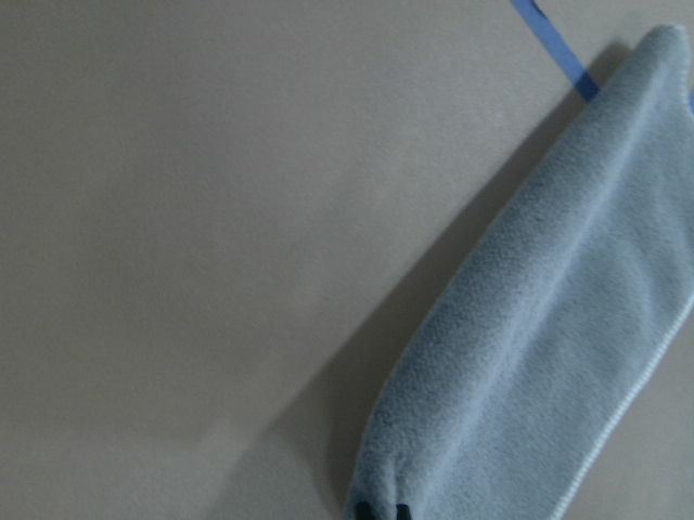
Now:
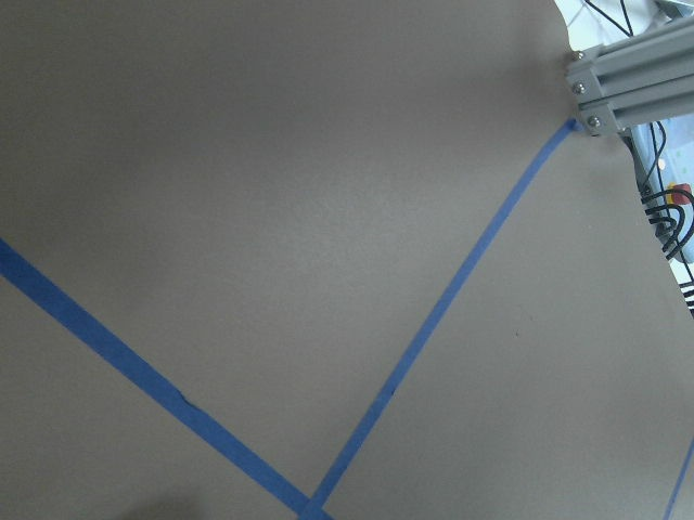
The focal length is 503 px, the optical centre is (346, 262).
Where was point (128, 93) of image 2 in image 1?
out of view
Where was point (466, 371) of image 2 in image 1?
out of view
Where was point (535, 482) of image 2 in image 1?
out of view
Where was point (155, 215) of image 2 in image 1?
out of view
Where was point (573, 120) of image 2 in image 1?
out of view
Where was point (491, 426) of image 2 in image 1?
out of view
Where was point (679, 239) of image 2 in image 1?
out of view
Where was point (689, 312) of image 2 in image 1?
out of view
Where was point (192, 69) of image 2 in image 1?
out of view
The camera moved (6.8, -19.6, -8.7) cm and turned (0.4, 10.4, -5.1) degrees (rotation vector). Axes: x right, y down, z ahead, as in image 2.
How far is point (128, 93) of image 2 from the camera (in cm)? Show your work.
In image 1: out of view, so can't triangulate
Depth by eye: about 24.4 cm
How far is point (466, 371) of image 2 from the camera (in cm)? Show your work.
In image 1: out of view, so can't triangulate
Depth by eye: about 37.8 cm
